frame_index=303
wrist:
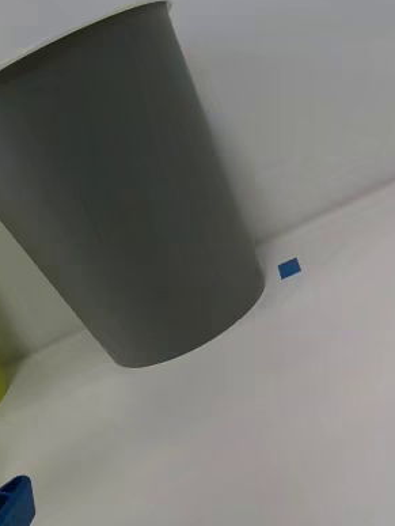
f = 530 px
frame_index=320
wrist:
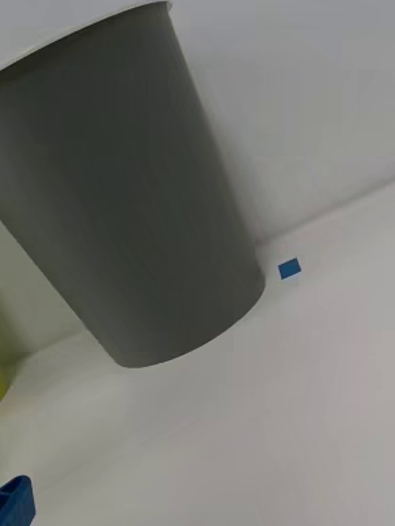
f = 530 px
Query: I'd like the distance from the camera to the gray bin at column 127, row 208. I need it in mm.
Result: 378 millimeters
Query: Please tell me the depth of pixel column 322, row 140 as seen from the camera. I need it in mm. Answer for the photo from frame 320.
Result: 558 millimeters
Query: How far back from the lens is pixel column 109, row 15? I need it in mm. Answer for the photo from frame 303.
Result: 349 millimeters
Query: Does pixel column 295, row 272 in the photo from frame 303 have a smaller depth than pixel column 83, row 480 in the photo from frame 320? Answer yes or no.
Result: no
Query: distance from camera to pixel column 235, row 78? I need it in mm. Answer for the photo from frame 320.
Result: 538 millimeters
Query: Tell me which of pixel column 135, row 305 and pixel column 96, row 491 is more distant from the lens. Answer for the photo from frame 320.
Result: pixel column 135, row 305
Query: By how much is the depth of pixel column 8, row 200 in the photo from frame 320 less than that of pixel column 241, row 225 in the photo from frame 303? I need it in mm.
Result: 74 millimeters
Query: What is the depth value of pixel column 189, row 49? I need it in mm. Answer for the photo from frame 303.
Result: 528 millimeters
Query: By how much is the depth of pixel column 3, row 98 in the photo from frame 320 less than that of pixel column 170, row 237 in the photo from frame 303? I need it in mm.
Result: 52 millimeters
